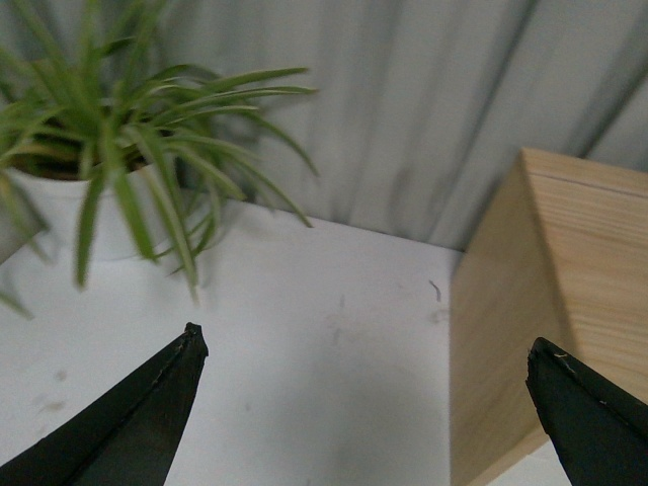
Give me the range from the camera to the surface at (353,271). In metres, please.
approximately 0.536m
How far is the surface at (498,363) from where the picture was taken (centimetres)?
approximately 31.9cm
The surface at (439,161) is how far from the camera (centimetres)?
approximately 48.7cm
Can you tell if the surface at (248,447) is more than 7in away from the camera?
yes
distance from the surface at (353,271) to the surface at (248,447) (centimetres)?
approximately 25.3cm
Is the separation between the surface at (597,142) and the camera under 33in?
yes
